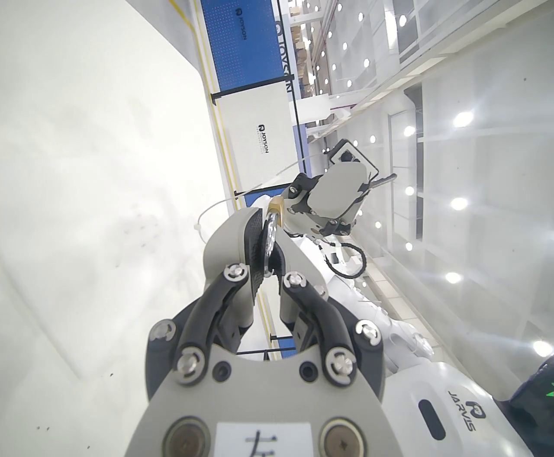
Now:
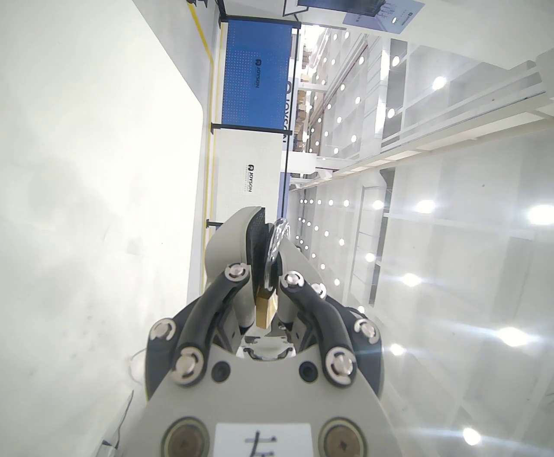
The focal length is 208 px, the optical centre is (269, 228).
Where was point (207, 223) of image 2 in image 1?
[235, 194]
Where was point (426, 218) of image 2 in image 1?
[466, 132]
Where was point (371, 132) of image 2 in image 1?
[385, 49]
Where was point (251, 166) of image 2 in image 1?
[261, 126]
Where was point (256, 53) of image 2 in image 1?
[233, 3]
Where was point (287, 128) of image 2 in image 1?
[288, 73]
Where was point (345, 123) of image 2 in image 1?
[353, 48]
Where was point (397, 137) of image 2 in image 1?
[416, 46]
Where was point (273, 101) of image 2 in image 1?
[266, 48]
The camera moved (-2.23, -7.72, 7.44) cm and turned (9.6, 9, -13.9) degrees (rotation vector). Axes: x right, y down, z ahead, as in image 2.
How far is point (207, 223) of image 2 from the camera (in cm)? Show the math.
Match in image 1: (235, 194)
Lens distortion: small
Without the rotation = (235, 194) rotated by (-9.6, -9, 13.9) degrees = (207, 217)
Disparity in y = 217 - 223 = -6 px, too small to triangulate
Depth by eye ≈ 310.8 cm
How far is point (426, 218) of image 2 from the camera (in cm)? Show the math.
Match in image 1: (466, 132)
Lens distortion: too large to triangulate
Depth by eye ≈ 521.0 cm
